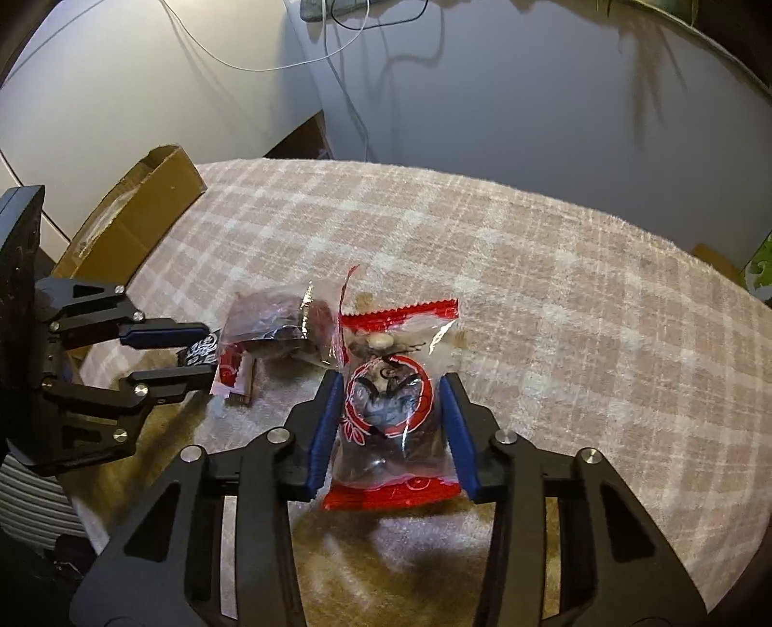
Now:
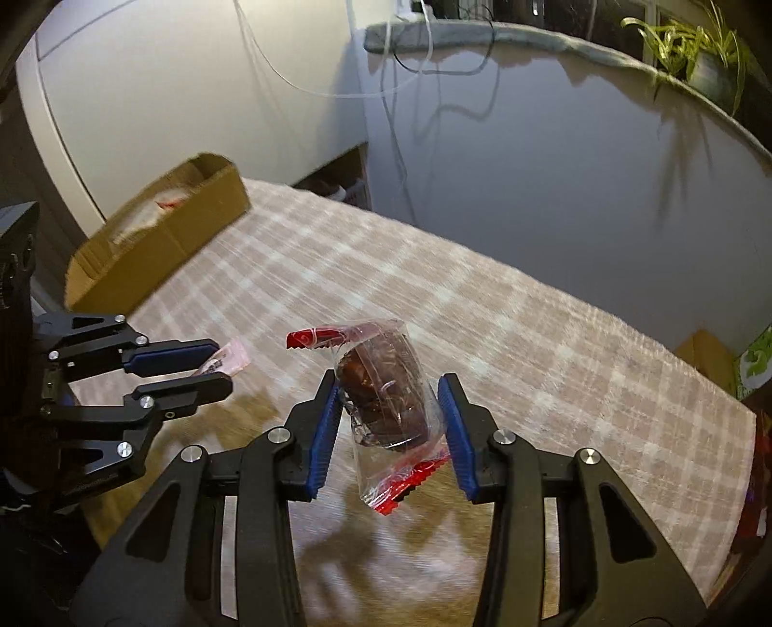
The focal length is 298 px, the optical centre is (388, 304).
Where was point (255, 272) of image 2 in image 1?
[213, 244]
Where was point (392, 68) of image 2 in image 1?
[334, 32]
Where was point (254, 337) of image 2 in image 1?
[215, 308]
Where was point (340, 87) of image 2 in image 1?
[284, 59]
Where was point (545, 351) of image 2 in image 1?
[543, 258]
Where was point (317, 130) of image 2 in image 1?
[268, 107]
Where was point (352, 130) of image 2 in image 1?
[305, 101]
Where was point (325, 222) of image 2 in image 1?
[278, 178]
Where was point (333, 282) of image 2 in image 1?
[291, 232]
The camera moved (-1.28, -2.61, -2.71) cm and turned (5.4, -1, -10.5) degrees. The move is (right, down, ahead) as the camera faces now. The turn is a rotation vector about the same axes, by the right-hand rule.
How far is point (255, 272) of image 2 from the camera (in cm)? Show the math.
In image 1: (213, 244)
Lens distortion: too large to triangulate
Estimated depth ≈ 24.7 cm
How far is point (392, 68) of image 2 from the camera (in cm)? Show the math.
In image 1: (334, 32)
Lens distortion: too large to triangulate
Estimated depth ≈ 50.1 cm
